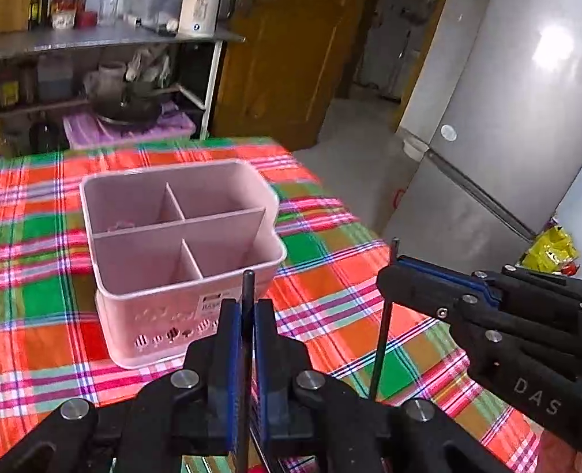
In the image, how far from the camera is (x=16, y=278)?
28.1 centimetres

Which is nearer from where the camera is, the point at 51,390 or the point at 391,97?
the point at 51,390

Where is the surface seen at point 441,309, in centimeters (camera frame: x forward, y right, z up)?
(14.6, 6.7, -3.3)

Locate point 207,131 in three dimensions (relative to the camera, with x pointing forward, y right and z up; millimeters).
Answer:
(1650, -401, 512)

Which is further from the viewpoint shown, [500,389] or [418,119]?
[418,119]

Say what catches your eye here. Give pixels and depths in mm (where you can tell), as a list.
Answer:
- thin black chopstick (248, 287)
- silver fridge (525, 114): 847 mm
- pink utensil caddy (138, 310): 229 mm

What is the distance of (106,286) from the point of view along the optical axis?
0.246 m

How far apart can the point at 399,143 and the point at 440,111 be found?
470mm

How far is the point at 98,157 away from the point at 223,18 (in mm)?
1004

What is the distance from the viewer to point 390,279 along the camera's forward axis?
16.8 cm

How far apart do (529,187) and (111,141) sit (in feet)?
4.824

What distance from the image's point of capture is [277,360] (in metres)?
0.089

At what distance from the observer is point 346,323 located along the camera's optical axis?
0.384 meters

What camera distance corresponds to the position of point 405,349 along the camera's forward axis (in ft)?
1.224

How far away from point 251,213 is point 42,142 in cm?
150.2

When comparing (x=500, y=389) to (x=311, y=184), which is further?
(x=311, y=184)

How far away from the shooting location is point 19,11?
2.826 ft

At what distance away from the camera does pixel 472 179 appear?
104.7 cm
